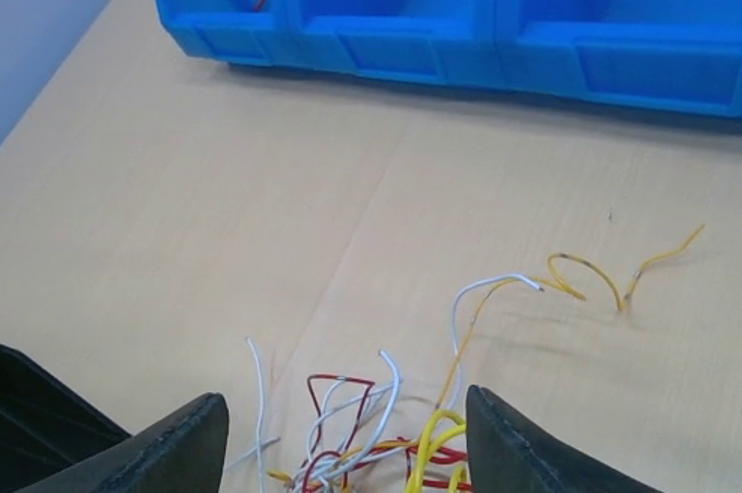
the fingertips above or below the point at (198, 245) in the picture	below
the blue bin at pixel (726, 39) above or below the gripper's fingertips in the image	above
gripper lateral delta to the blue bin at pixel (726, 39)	14.7 cm right
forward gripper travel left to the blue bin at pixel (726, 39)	15.3 cm
